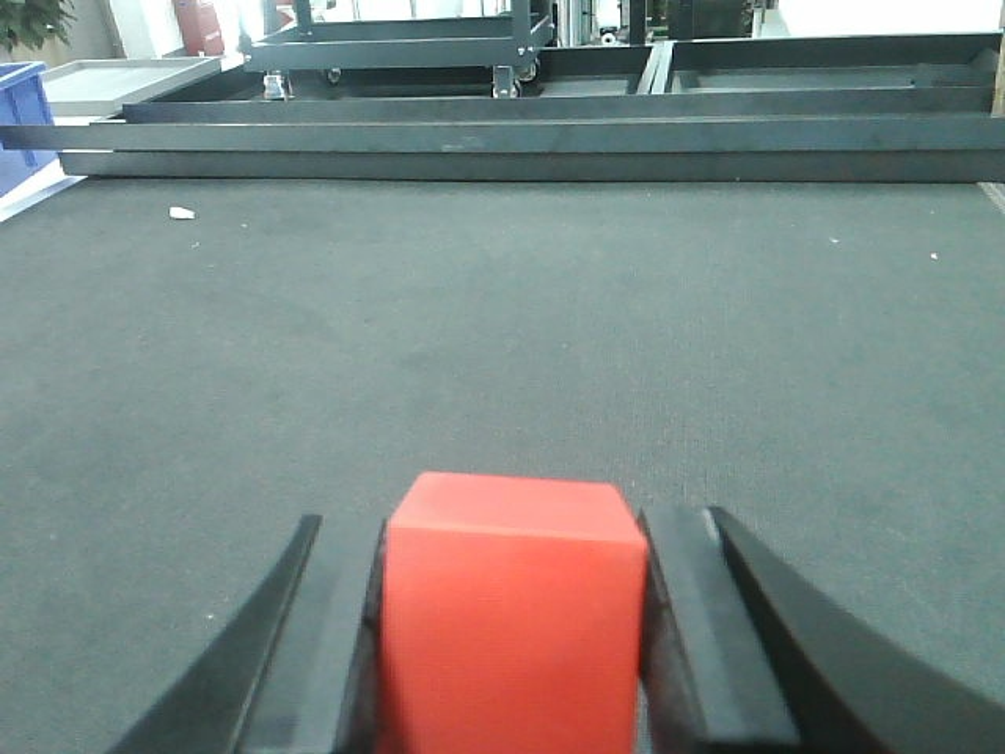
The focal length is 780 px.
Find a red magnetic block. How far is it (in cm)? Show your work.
Pixel: (514, 577)
Opposite edges: (381, 611), (640, 627)
Apparent size = sqrt((640 - 381)^2 + (627 - 611)^2) = 259 px
Real size ≈ 3.2 cm
Distance from the camera = focal length * real size / apparent size = 780 * 3.2 / 259 = 9.6 cm
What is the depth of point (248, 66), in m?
1.742
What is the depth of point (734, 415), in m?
0.579
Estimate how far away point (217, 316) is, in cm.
77.8
